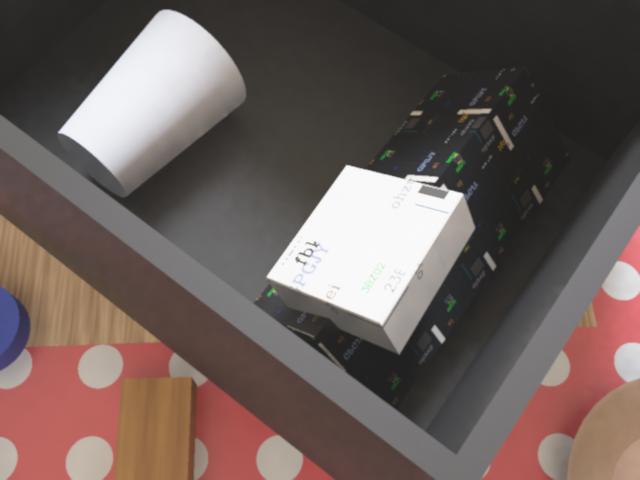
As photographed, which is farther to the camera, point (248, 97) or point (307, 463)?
point (248, 97)

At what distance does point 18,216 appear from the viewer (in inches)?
15.64

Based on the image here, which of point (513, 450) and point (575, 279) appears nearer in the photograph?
point (575, 279)

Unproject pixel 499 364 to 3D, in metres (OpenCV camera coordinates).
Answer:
(0.067, 0.047, 0.259)

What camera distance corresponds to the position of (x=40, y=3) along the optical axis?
487 mm

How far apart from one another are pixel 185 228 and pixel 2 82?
178mm

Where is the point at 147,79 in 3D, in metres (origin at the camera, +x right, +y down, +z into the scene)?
(-0.106, -0.099, 0.425)

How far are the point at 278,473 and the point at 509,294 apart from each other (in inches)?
7.32

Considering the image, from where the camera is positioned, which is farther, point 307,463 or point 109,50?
point 109,50

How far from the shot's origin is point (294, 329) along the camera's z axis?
352mm

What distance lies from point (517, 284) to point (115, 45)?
0.34 metres

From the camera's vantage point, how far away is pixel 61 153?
0.49 meters

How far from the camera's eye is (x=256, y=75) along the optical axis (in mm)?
517

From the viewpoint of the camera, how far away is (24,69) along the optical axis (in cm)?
51.1

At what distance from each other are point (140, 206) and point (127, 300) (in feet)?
0.39

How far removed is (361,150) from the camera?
0.49 m

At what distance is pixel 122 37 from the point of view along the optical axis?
52.9 centimetres
